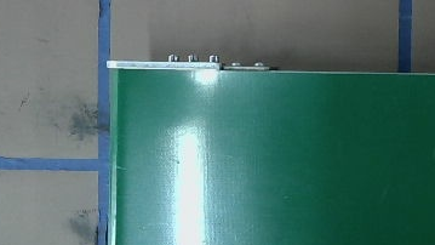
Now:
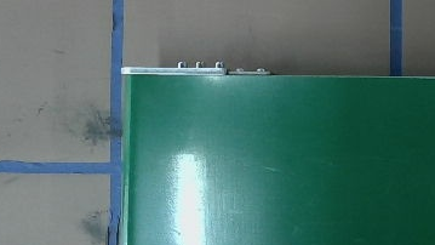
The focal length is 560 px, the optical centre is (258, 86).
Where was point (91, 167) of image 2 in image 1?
[78, 164]
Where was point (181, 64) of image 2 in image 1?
[172, 58]
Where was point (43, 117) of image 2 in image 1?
[26, 109]
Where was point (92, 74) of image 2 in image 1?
[78, 64]
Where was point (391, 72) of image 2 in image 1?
[399, 64]
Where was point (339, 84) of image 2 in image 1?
[344, 81]
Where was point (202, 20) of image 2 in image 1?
[196, 6]
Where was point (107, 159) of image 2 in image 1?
[94, 155]
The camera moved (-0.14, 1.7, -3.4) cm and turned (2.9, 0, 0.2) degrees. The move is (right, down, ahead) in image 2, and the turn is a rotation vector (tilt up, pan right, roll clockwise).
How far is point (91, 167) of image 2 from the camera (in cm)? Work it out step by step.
In image 1: (78, 164)
Lens distortion: small
Without the rotation = (78, 164) rotated by (-2.9, 0, -0.2) degrees = (77, 194)
Parallax in y = 194 - 167 = 27 px
Pixels from centre = 194 - 86 = 108 px
Depth = (focal length · move down - pixels from centre · move ahead) / parallax = (560 · 1.7 - 108 · (-3.4)) / 27 = (952 - (-367.2)) / 27 = 1319.2 / 27 = 48.9 cm
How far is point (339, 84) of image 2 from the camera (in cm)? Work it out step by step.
In image 1: (344, 81)
Lens distortion: small
Without the rotation = (344, 81) rotated by (-2.9, 0, -0.2) degrees = (344, 109)
Parallax in y = 109 - 84 = 25 px
Pixels from centre = 109 - 86 = 23 px
Depth = (focal length · move down - pixels from centre · move ahead) / parallax = (560 · 1.7 - 23 · (-3.4)) / 25 = (952 - (-78.2)) / 25 = 1030.2 / 25 = 41.2 cm
